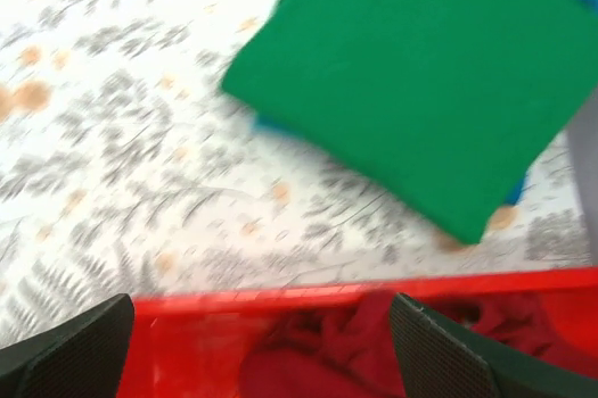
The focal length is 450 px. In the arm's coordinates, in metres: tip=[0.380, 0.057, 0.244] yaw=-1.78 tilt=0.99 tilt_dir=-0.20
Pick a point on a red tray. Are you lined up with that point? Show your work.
Red tray: at (355, 297)
Spot straight below the gripper: (269, 303)
Error right in the picture: about 0.058 m
Error up in the picture: about 0.004 m
Picture right, in the arm's axes = (cos(yaw), sin(yaw)) = (cos(-1.78), sin(-1.78)) = (-0.208, -0.978)
Picture up, in the arm's axes = (-sin(yaw), cos(yaw)) = (0.978, -0.208)
Move = error right * picture right + error up * picture up = 0.058 * (-0.208, -0.978) + 0.004 * (0.978, -0.208) = (-0.008, -0.058) m
Goal = tip + move = (0.380, 0.057) + (-0.008, -0.058) = (0.372, -0.001) m
Distance to move = sqrt((-0.008)^2 + (-0.058)^2) = 0.059 m
Lined up (within 0.02 m)? 0.059 >= 0.02, so no
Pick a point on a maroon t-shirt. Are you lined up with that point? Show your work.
Maroon t-shirt: at (355, 391)
Spot straight below the gripper: (269, 303)
Error right in the picture: about 0.060 m
Error up in the picture: about -0.061 m
Picture right, in the arm's axes = (cos(yaw), sin(yaw)) = (cos(-1.78), sin(-1.78)) = (-0.208, -0.978)
Picture up, in the arm's axes = (-sin(yaw), cos(yaw)) = (0.978, -0.208)
Move = error right * picture right + error up * picture up = 0.060 * (-0.208, -0.978) + (-0.061) * (0.978, -0.208) = (-0.072, -0.046) m
Goal = tip + move = (0.380, 0.057) + (-0.072, -0.046) = (0.308, 0.011) m
Distance to move = sqrt((-0.072)^2 + (-0.046)^2) = 0.085 m
Lined up (within 0.02 m)? 0.085 >= 0.02, so no
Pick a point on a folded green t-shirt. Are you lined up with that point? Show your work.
Folded green t-shirt: at (435, 83)
Spot straight below the gripper: (269, 303)
Error right in the picture: about 0.127 m
Error up in the picture: about 0.166 m
Picture right, in the arm's axes = (cos(yaw), sin(yaw)) = (cos(-1.78), sin(-1.78)) = (-0.208, -0.978)
Picture up, in the arm's axes = (-sin(yaw), cos(yaw)) = (0.978, -0.208)
Move = error right * picture right + error up * picture up = 0.127 * (-0.208, -0.978) + 0.166 * (0.978, -0.208) = (0.136, -0.159) m
Goal = tip + move = (0.380, 0.057) + (0.136, -0.159) = (0.516, -0.102) m
Distance to move = sqrt(0.136^2 + (-0.159)^2) = 0.209 m
Lined up (within 0.02 m)? 0.209 >= 0.02, so no
